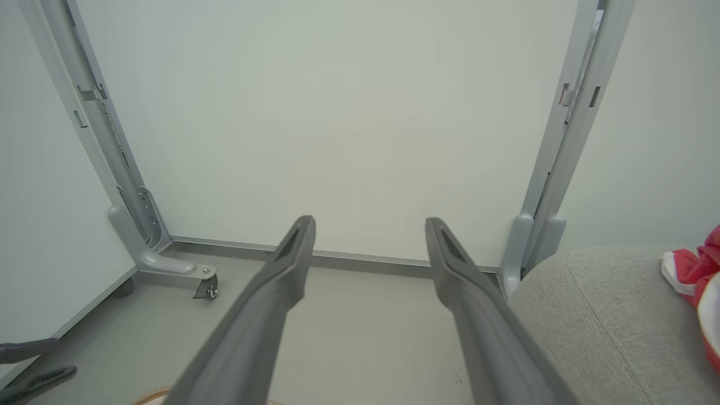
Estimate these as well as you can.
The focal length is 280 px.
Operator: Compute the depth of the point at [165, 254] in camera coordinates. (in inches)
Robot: The point at [165, 254] sits about 36.3 in away.
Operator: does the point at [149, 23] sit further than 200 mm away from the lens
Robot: Yes
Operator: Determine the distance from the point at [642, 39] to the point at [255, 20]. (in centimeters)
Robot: Somewhere around 69.1 cm.
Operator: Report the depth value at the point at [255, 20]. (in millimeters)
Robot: Around 522 mm.
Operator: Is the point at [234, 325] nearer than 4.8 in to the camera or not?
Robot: Yes
